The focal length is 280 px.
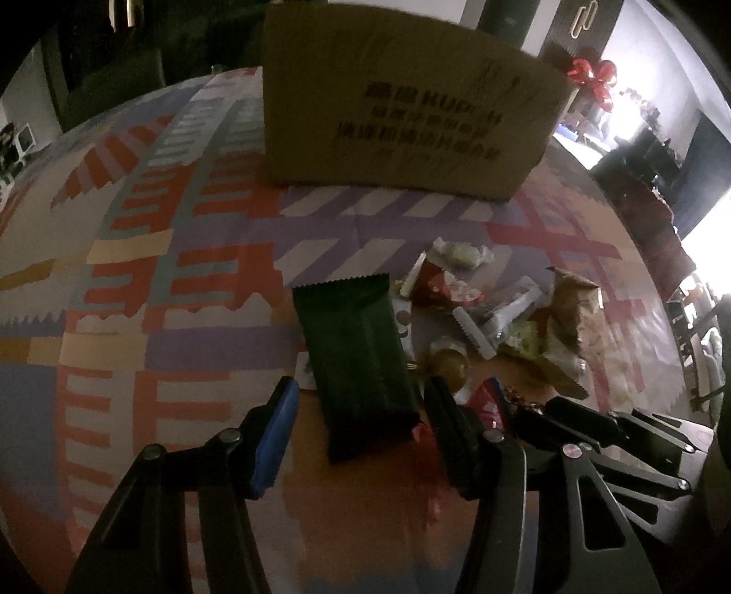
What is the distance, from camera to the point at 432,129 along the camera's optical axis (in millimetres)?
168

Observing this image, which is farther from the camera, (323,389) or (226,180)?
(226,180)

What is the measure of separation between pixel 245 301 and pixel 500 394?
0.158 meters

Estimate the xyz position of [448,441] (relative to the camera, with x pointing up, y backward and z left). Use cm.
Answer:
(-4.2, -8.0, -2.7)

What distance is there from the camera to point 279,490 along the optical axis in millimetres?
118

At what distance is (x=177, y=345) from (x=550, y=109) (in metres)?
0.313

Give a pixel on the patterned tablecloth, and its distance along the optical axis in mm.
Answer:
(183, 283), 160 mm

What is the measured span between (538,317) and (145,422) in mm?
277

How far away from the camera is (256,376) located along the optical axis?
0.143 m

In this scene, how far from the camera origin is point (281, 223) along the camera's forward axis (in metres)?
0.192

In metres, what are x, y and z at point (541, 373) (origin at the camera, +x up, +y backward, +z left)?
(-0.044, -0.167, -0.127)

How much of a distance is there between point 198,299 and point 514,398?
204mm

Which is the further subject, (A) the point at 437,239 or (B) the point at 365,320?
(A) the point at 437,239

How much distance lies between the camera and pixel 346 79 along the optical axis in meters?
0.130

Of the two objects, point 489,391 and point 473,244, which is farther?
point 473,244

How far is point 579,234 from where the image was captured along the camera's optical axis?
0.259 metres

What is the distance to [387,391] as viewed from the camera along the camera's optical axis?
135mm

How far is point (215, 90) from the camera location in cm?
32.1

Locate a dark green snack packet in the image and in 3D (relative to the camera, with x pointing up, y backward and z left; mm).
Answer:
[357, 361], at (-25, -139, 3)
